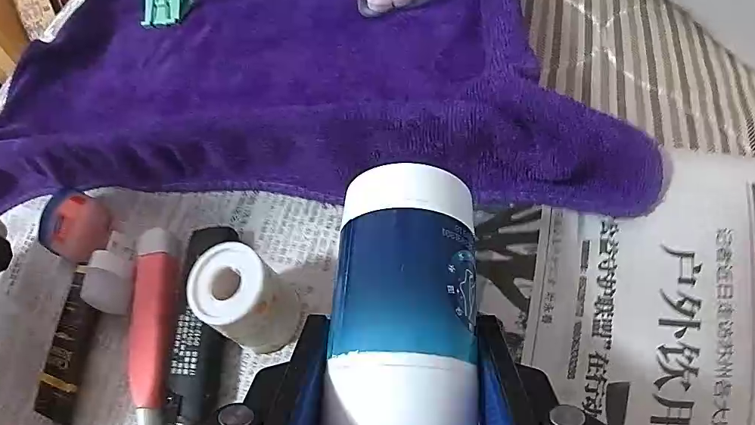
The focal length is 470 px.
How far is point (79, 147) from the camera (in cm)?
18.8
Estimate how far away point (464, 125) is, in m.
0.14
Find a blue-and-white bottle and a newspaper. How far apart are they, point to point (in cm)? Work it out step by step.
Blue-and-white bottle: pixel (400, 324), depth ≈ 9.3 cm
Newspaper: pixel (695, 301), depth ≈ 12.9 cm
Offset across the image ≈ 9.7 cm
Depth offset = 12.9 - 9.3 = 3.6 cm
Distance = sqrt(offset across the image^2 + depth offset^2) = sqrt(9.7^2 + 3.6^2) = 10.3 cm
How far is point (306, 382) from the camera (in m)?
0.09
